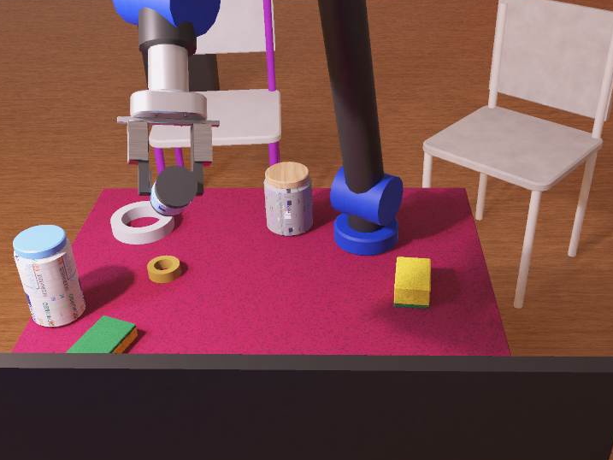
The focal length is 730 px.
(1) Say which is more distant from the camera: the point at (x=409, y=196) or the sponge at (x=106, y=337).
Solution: point at (x=409, y=196)
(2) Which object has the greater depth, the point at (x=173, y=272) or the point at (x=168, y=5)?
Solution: point at (x=173, y=272)
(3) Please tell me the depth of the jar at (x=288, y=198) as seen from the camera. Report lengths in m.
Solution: 1.29
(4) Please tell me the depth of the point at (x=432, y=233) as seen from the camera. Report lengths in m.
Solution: 1.33
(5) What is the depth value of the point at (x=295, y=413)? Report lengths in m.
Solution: 0.67
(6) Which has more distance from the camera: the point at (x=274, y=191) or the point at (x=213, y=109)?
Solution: point at (x=213, y=109)
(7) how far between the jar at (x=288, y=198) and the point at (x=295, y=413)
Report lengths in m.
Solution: 0.66
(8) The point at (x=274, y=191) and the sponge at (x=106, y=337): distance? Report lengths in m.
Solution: 0.39
